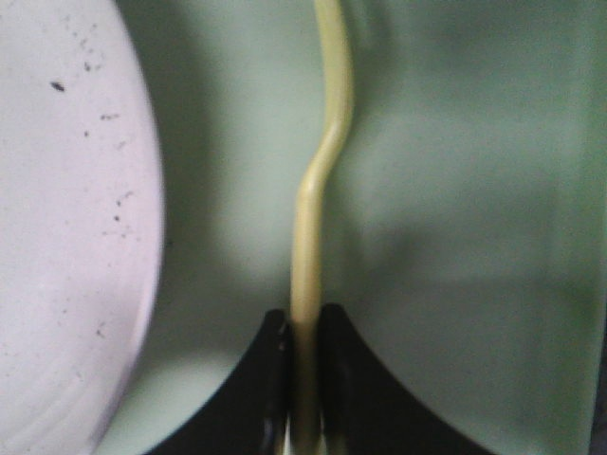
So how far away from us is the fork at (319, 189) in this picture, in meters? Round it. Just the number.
0.12
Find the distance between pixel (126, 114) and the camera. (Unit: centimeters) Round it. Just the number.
12
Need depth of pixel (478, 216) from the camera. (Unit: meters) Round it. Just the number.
0.12
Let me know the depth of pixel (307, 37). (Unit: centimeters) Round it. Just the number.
12
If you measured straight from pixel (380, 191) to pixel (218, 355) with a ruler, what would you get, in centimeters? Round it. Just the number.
6
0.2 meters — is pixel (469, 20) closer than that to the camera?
Yes
